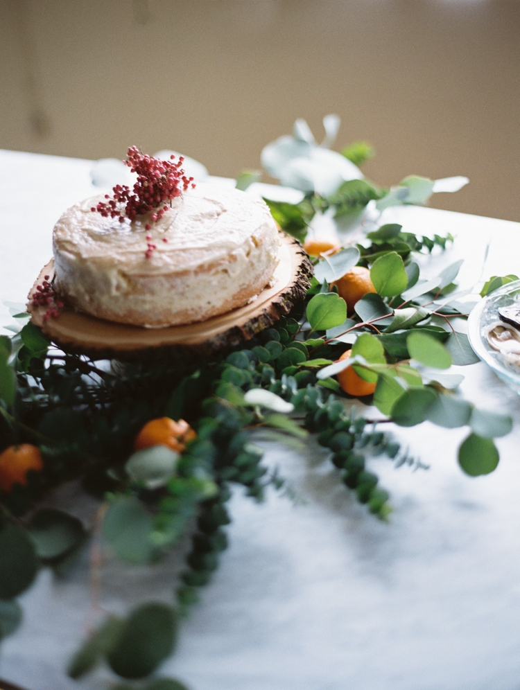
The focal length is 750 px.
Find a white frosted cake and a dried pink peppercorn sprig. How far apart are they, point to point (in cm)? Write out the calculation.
White frosted cake: at (166, 258), depth ≈ 72.5 cm
Dried pink peppercorn sprig: at (146, 188), depth ≈ 78.1 cm
Gap across the image ≈ 8.4 cm
Depth gap = 78.1 − 72.5 = 5.6 cm
Total distance = √(gap across the image² + depth gap²) = √(8.4² + 5.6²) = 10.1 cm
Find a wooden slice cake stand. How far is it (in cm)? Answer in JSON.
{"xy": [188, 334], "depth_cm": 73.1}
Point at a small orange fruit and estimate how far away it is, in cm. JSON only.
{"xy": [165, 434], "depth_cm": 66.5}
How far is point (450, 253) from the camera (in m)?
1.078
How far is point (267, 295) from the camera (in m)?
0.793
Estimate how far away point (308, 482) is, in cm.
70.4
